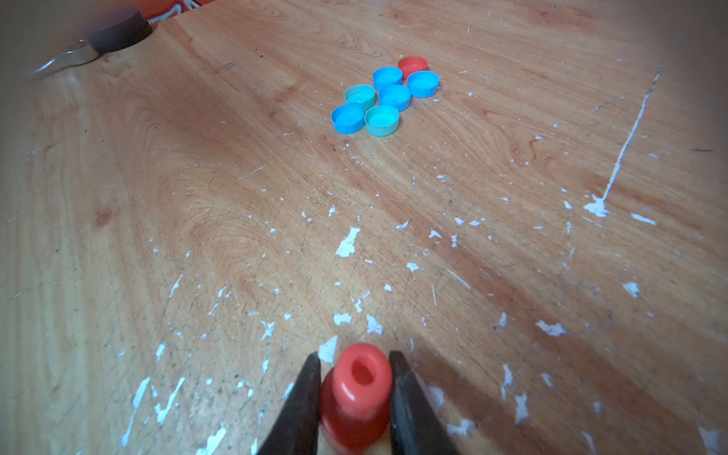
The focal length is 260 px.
**How big is the gap between the gripper tips and the red cap seen at [357, 383] (millimeters)? A rough figure will do. Leave out the unit.**
19

